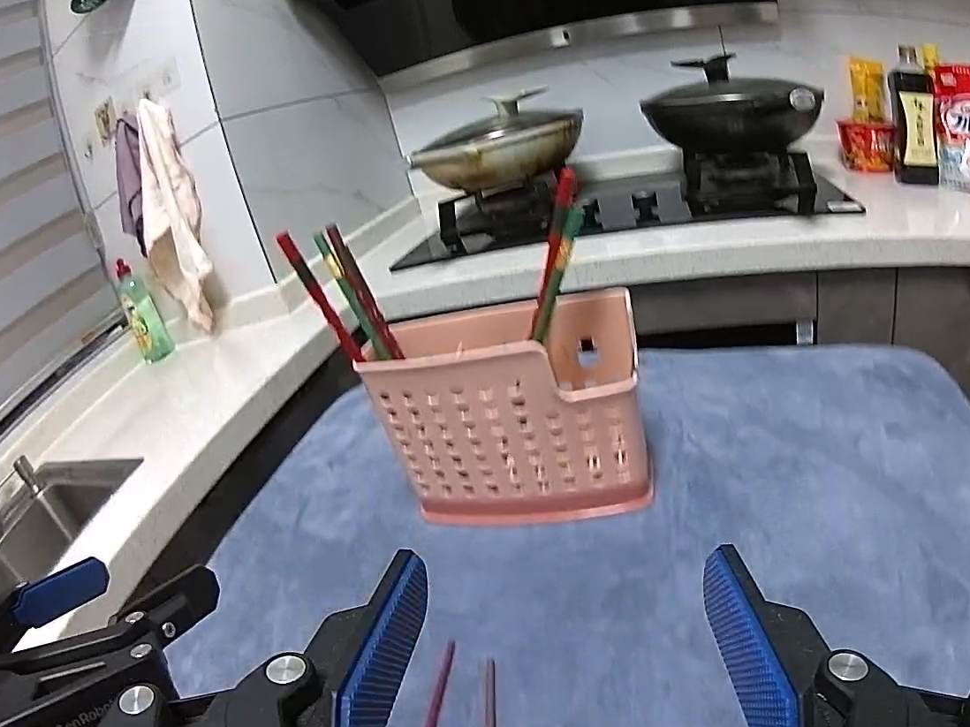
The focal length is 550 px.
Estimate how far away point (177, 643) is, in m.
0.35
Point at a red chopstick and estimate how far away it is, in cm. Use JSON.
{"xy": [284, 238], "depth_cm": 29.2}
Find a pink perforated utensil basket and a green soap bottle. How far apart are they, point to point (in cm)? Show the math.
Pink perforated utensil basket: pixel (505, 430), depth ≈ 35.8 cm
Green soap bottle: pixel (147, 326), depth ≈ 82.9 cm
Gap across the image ≈ 80.5 cm
Depth gap = 82.9 − 35.8 = 47.1 cm
Distance = √(gap across the image² + depth gap²) = √(80.5² + 47.1²) = 93.3 cm
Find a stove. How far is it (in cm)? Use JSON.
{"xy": [731, 186], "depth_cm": 83.8}
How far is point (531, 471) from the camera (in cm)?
37.9
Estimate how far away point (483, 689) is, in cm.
29.5
